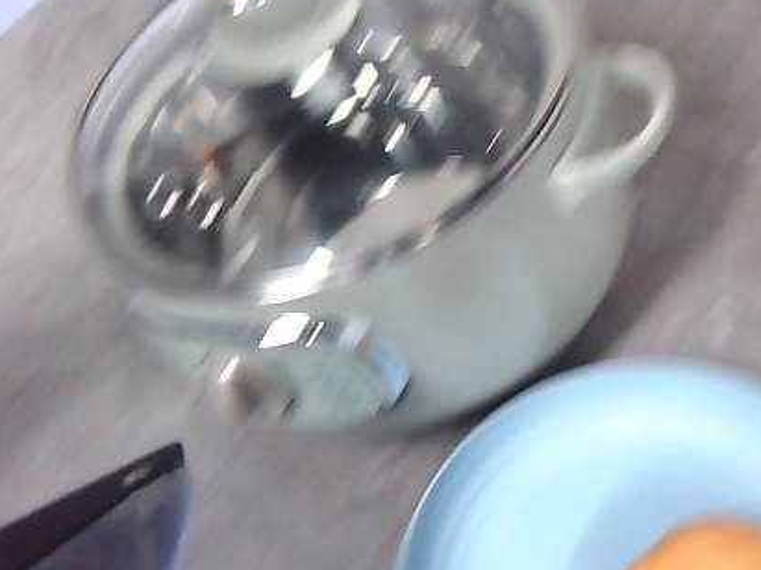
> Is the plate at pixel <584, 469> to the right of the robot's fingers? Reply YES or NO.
YES
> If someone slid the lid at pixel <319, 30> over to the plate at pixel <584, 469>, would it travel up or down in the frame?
down
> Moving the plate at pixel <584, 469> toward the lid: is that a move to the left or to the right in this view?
left
